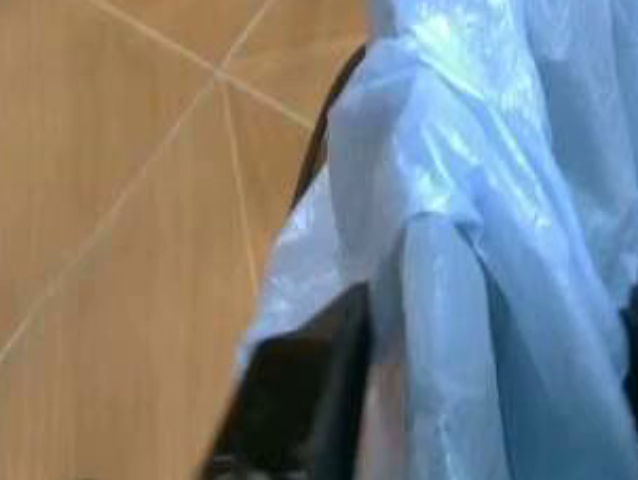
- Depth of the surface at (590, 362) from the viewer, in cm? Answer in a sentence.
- The surface at (590, 362) is at a depth of 11.7 centimetres.
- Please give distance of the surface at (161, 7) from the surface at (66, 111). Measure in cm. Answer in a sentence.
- Going straight from the surface at (161, 7) to the surface at (66, 111) covers 8.0 centimetres.
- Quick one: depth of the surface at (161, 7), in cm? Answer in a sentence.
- The distance from the camera to the surface at (161, 7) is 47.4 centimetres.
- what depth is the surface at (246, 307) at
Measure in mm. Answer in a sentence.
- The distance between the lens and the surface at (246, 307) is 365 millimetres.
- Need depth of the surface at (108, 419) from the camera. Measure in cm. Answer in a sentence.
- The surface at (108, 419) appears at a camera distance of 34.5 centimetres.
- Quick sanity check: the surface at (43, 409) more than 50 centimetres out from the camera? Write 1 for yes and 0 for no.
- 0
